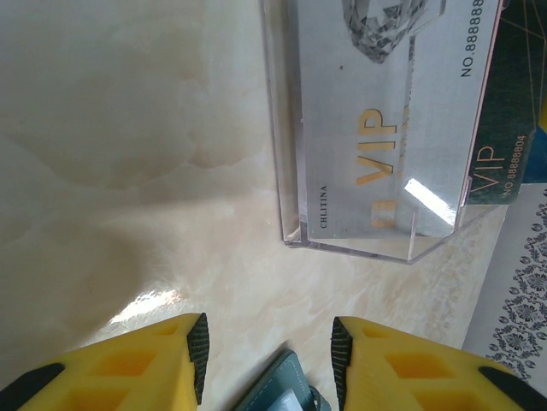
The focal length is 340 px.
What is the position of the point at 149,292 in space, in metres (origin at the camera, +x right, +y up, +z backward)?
(-0.035, -0.025, -0.100)

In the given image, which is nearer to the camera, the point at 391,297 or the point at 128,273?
the point at 128,273

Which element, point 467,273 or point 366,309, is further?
point 467,273

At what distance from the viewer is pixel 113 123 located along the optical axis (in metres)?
0.080

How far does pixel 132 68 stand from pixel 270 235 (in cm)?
7.7

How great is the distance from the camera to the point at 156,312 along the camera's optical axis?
0.342 ft

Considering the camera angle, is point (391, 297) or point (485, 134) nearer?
point (485, 134)

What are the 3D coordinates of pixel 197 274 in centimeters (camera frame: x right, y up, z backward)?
(-2.3, -2.2, -11.2)

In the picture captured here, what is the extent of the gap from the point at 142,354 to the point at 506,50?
0.159m

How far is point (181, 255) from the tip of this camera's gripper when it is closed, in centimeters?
3.6

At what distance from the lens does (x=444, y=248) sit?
0.332 metres

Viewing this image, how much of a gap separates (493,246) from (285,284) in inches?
21.75

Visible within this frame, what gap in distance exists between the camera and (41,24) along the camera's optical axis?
0.065 meters

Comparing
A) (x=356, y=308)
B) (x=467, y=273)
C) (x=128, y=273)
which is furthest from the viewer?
(x=467, y=273)

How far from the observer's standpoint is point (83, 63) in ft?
0.236

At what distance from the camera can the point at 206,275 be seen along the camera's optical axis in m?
0.115

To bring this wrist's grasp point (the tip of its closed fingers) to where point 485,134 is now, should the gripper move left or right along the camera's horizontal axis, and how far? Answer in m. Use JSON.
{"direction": "right", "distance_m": 0.093}

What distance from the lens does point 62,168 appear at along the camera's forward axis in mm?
75

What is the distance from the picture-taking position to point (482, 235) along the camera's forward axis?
0.463 meters

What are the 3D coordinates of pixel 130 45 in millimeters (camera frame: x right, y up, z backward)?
(-32, 38, -78)

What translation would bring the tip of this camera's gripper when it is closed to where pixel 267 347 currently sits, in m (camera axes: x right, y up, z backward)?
(-0.001, -0.029, -0.060)

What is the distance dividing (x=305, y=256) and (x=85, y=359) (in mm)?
105

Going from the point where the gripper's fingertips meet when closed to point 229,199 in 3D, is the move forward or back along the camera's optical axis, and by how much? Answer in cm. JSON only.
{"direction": "forward", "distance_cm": 1.9}

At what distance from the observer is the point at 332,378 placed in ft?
0.717

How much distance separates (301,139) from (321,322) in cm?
10.7

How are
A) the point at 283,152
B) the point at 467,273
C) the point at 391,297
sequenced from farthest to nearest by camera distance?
the point at 467,273 → the point at 391,297 → the point at 283,152

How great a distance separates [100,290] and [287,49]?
0.094 metres
